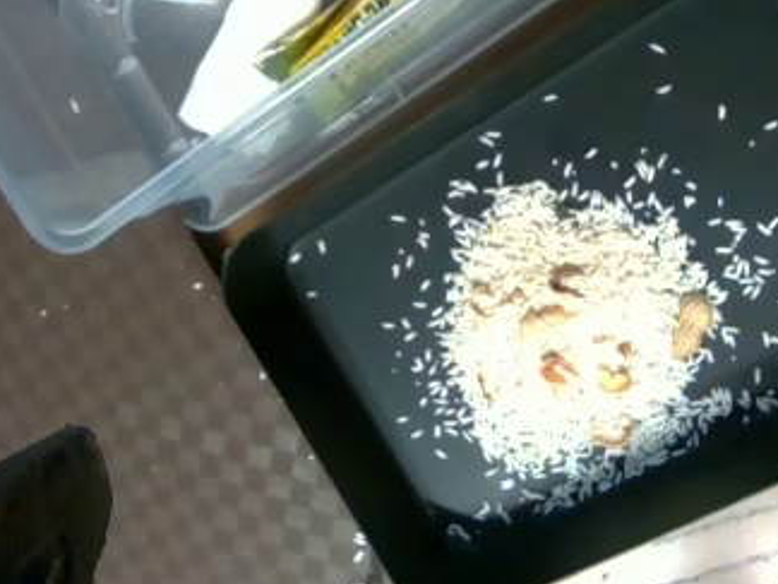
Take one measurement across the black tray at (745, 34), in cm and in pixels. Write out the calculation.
Real span ≈ 19.8 cm
Opposite edges: (497, 78), (747, 494)
Span in the image = sqrt((747 - 497)^2 + (494 - 78)^2) = 485 px
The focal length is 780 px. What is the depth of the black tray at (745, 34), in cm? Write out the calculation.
Distance from the camera = focal length * real span / span in the image = 780 * 19.8 / 485 = 31.8 cm
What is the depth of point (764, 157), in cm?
31.0
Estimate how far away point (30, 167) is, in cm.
28.0
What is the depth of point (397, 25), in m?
0.251
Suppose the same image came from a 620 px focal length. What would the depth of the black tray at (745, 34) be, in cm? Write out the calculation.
Distance from the camera = focal length * real span / span in the image = 620 * 19.8 / 485 = 25.3 cm
